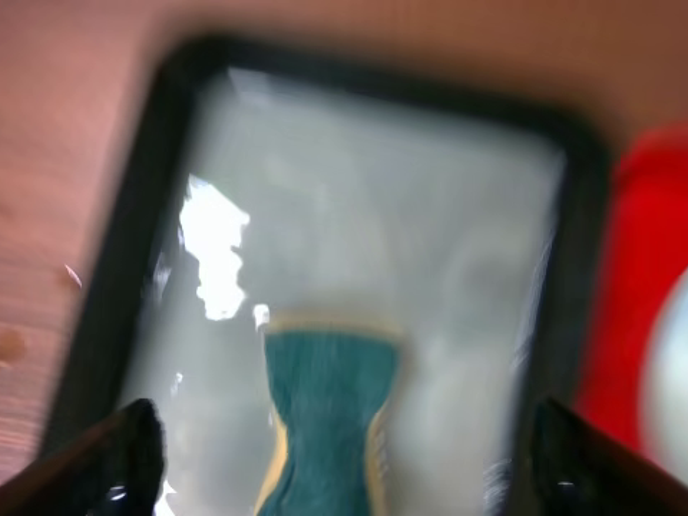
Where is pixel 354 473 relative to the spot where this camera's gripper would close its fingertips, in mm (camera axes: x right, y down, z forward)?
(4, 47, 80)

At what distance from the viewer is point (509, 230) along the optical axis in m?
0.209

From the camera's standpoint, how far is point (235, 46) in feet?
0.655

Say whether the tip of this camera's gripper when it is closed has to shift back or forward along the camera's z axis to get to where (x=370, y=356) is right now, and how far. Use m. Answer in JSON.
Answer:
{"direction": "forward", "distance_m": 0.084}

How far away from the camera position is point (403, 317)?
0.680 feet

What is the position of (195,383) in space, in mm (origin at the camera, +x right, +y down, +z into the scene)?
(-66, 56, 207)

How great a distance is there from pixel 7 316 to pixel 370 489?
7.23 inches

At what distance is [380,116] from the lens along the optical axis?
21.7 cm

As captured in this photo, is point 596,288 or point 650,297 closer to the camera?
point 596,288

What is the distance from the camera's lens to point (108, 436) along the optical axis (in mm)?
76

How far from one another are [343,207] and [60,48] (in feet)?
0.543

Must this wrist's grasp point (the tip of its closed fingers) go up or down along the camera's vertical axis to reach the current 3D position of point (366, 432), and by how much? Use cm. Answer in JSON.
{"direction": "down", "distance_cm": 3.3}

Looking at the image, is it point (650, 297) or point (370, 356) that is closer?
point (370, 356)

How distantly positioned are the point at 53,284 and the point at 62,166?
0.057 meters

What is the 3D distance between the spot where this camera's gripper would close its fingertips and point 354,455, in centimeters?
9.0

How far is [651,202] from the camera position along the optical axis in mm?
208

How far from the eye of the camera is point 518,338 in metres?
0.203

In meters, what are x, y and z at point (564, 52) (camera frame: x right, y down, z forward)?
(0.106, -0.099, 0.222)

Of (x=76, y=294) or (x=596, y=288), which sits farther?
(x=76, y=294)

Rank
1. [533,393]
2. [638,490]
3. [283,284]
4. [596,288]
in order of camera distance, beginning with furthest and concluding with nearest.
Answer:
1. [283,284]
2. [533,393]
3. [596,288]
4. [638,490]

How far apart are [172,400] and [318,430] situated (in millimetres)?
73

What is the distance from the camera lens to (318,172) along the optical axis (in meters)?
0.216

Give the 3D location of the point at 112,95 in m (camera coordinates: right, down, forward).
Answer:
(-0.114, -0.080, 0.229)

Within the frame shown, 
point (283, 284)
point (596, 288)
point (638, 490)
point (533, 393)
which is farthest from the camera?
point (283, 284)

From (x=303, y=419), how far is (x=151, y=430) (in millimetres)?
93

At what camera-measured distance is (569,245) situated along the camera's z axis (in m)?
0.190

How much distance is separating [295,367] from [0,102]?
201 millimetres
